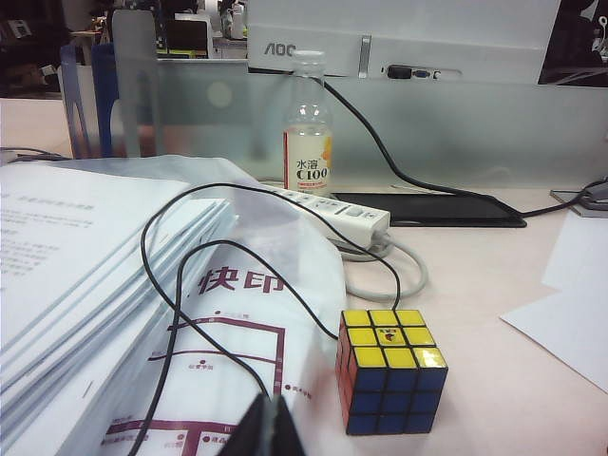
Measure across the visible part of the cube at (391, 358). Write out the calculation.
Real size ≈ 7.9 cm
Edges: (391, 311), (391, 433)
Apparent size = 433 - 311 = 122 px
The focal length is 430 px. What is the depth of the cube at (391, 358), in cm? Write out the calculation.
Depth = focal length * real size / apparent size = 430 * 7.9 / 122 = 27.8 cm
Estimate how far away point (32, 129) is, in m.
0.893
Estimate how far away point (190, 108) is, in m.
0.622
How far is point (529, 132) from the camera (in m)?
0.689
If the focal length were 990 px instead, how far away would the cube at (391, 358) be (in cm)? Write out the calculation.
Depth = focal length * real size / apparent size = 990 * 7.9 / 122 = 64.1 cm
